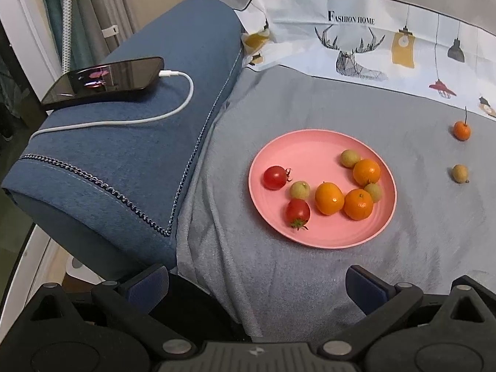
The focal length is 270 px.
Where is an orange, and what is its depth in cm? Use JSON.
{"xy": [328, 195], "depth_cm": 32.4}
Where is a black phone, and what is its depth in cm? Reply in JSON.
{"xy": [124, 80], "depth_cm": 26.1}
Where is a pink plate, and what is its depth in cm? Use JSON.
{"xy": [312, 153], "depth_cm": 39.6}
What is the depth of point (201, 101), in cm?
37.7
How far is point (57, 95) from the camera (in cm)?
25.1
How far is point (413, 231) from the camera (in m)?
0.32
